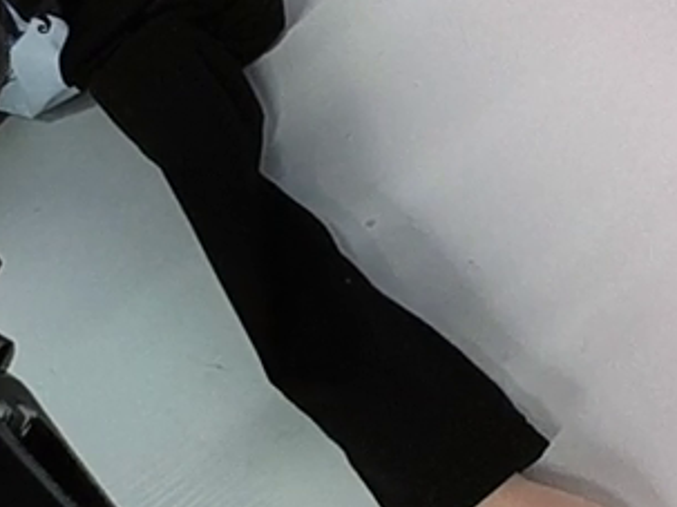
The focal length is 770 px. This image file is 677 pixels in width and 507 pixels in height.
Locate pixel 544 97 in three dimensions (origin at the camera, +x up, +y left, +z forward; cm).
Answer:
(9.8, -13.0, 46.7)

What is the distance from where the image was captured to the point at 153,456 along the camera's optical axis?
1.323ft

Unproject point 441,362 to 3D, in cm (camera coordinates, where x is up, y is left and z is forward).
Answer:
(-5.3, -5.2, 38.0)

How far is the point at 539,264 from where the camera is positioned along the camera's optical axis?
423 millimetres

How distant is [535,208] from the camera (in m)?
0.437

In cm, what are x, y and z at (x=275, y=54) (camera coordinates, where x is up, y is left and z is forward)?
(13.4, 3.9, 50.9)

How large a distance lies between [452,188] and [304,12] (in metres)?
0.172

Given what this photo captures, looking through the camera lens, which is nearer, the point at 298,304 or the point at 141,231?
the point at 298,304

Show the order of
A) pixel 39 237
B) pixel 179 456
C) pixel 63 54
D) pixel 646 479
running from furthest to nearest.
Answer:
1. pixel 39 237
2. pixel 63 54
3. pixel 179 456
4. pixel 646 479

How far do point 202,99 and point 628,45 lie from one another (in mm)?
278

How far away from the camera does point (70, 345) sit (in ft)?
1.436

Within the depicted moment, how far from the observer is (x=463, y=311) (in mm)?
417

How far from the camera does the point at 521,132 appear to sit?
458 mm

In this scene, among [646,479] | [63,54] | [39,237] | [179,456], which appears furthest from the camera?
[39,237]

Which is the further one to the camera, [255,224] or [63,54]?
[63,54]

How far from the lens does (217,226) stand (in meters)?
0.401

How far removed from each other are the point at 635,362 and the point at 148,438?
0.886 feet

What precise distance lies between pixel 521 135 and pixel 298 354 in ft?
0.643

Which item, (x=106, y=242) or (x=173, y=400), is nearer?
(x=173, y=400)

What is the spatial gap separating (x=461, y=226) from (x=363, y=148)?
0.259 feet

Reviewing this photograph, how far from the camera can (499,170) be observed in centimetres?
44.9

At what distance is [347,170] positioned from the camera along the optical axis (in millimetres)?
463
